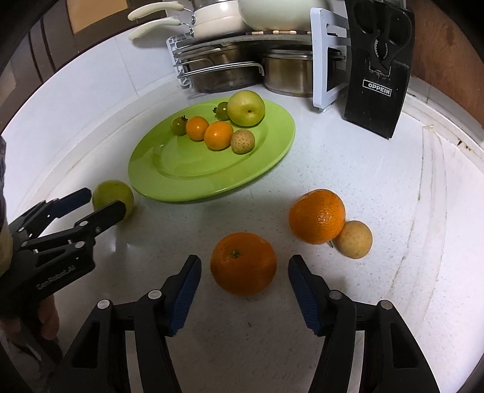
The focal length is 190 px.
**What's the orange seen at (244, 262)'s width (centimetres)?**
4.0 centimetres

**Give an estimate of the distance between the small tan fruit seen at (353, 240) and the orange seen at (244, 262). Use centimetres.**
7.4 centimetres

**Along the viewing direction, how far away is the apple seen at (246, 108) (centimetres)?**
20.5 centimetres

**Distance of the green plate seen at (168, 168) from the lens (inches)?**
8.2 inches

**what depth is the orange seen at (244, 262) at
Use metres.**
0.101 metres

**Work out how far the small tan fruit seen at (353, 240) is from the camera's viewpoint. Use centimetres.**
10.9 centimetres

